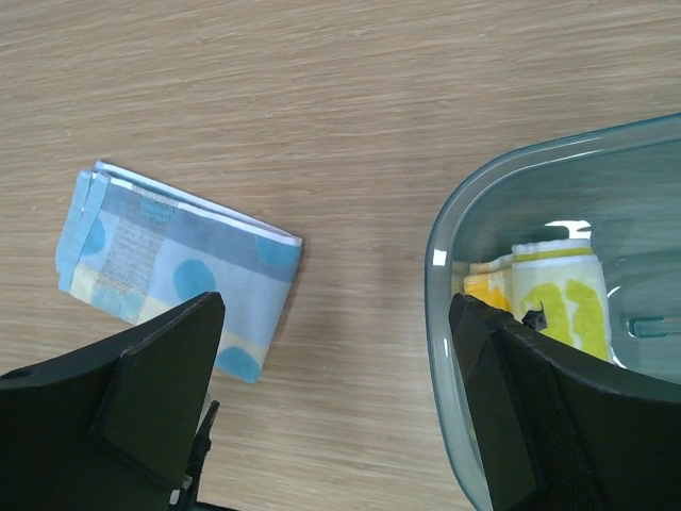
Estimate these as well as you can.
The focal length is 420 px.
Question: distance from camera to the point at (x=212, y=429), in centimetres? Digits only.
Answer: 40.2

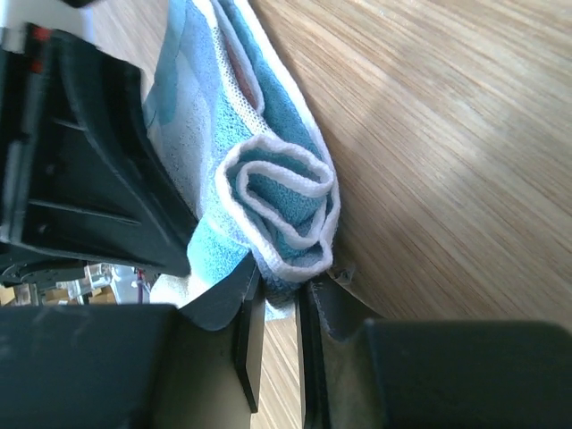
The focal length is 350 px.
Question: distance from camera to the point at (x=427, y=46), in centimetres? Digits only.
Answer: 9.0

